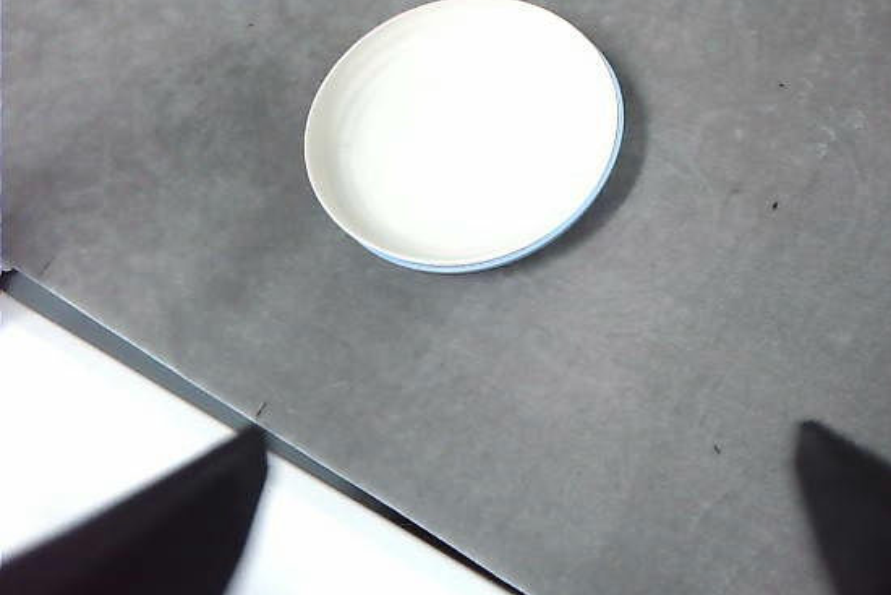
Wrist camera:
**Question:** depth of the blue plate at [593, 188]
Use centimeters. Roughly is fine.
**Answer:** 44 centimeters

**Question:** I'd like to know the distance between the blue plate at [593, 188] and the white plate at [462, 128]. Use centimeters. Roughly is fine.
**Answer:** 11 centimeters

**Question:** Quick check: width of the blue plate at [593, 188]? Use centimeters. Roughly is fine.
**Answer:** 20 centimeters

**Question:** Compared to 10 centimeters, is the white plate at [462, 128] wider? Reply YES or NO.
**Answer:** YES

